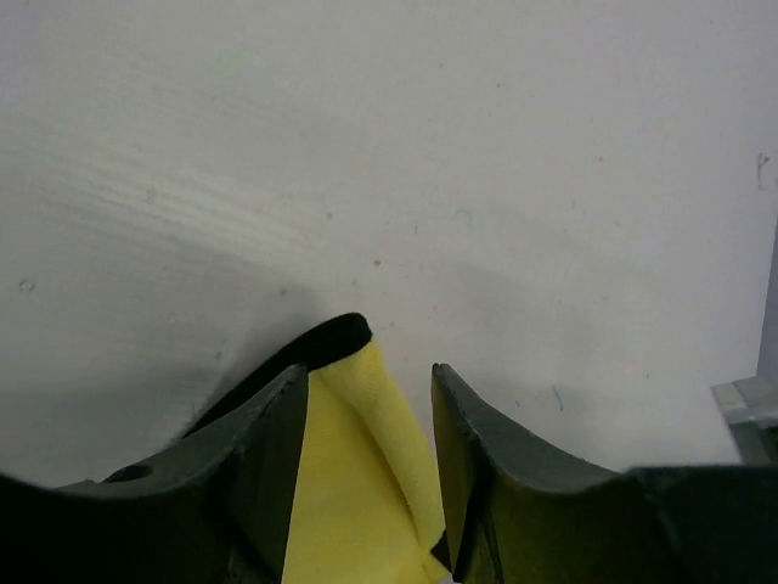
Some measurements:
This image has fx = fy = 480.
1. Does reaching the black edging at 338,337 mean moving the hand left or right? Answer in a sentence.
With respect to the fingers, the black edging at 338,337 is located on the left.
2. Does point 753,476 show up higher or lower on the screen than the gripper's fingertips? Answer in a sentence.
Point 753,476 is lower in the shot.
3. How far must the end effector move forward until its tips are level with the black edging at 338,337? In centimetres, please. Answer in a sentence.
Along where the gripper points, the separation between its tips and the black edging at 338,337 is 4cm.
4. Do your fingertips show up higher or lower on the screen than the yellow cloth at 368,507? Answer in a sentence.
In the picture, the fingertips appear higher than the yellow cloth at 368,507.
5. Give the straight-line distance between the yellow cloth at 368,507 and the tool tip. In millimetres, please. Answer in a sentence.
The yellow cloth at 368,507 sits 108mm from the gripper's fingertips.
